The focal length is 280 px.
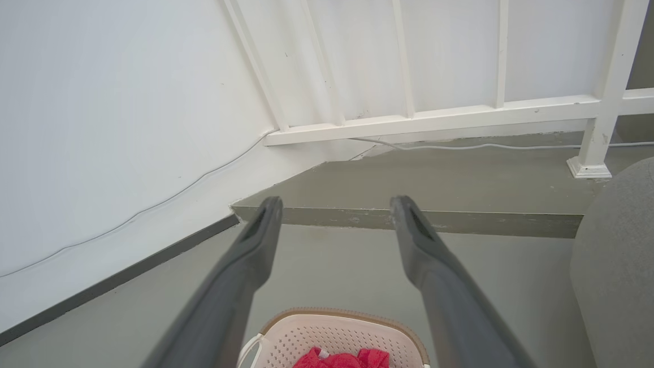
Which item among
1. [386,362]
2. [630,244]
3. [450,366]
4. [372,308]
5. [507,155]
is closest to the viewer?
[450,366]

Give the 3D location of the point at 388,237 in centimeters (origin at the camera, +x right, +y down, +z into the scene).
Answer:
(16.7, 14.1, 73.6)

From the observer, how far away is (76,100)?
25.82 inches

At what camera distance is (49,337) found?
2.588 ft

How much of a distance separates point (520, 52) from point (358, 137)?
0.493 metres

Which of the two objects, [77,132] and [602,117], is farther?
[77,132]

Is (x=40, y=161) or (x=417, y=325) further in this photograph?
(x=40, y=161)

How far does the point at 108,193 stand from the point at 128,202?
2.16 inches

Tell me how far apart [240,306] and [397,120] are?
68.8 cm

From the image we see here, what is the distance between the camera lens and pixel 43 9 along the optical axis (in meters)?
0.557

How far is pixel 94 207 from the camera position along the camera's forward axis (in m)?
0.778

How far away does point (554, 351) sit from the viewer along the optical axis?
43.2 centimetres

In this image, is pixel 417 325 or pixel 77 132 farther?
pixel 77 132

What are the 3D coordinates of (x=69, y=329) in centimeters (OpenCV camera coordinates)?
(-77.0, 43.8, 79.1)

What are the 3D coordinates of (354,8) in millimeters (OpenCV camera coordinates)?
(84, -513, 788)

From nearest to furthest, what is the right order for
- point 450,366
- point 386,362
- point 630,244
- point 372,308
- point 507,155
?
point 450,366 < point 630,244 < point 386,362 < point 372,308 < point 507,155

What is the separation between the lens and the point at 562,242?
1.889 ft

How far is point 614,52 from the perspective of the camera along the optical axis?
46.9 cm

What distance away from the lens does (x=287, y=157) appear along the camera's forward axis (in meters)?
0.961

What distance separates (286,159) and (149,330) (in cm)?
62.4

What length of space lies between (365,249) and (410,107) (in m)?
0.380

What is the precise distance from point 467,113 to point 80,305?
127.8 cm

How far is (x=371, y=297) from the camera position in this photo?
0.617 metres
